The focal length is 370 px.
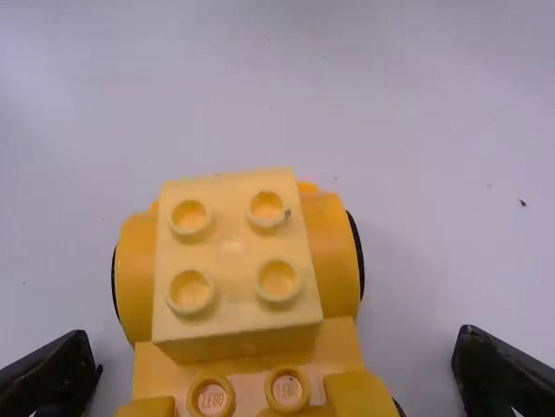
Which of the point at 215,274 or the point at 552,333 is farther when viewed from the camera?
the point at 552,333

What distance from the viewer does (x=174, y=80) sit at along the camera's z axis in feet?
0.549

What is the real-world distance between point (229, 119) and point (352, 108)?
0.051 meters

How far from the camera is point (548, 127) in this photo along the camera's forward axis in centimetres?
14.6

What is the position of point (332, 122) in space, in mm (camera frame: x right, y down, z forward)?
(22, -35, 150)

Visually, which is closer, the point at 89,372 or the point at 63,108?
the point at 89,372

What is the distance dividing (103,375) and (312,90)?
131 millimetres

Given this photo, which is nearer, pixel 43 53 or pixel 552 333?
pixel 552 333

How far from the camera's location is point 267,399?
0.235ft

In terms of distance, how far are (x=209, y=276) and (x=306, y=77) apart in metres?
0.123

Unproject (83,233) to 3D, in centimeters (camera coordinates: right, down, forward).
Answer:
(-6.6, 0.9, 12.3)

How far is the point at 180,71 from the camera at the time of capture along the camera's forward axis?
0.560 ft

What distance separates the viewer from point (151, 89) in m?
0.164

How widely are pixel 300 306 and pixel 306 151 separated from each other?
8.4cm

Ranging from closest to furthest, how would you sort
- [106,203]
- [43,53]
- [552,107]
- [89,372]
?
[89,372], [106,203], [552,107], [43,53]

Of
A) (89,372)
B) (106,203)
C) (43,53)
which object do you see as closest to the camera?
(89,372)

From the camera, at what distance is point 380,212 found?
126mm

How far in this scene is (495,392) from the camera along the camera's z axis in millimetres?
78

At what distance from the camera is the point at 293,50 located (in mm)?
177

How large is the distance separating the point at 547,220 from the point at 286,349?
10.2 centimetres

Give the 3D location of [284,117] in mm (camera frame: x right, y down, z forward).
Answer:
(3, -38, 153)

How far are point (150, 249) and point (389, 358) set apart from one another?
0.069 m

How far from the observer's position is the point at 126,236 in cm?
8.5
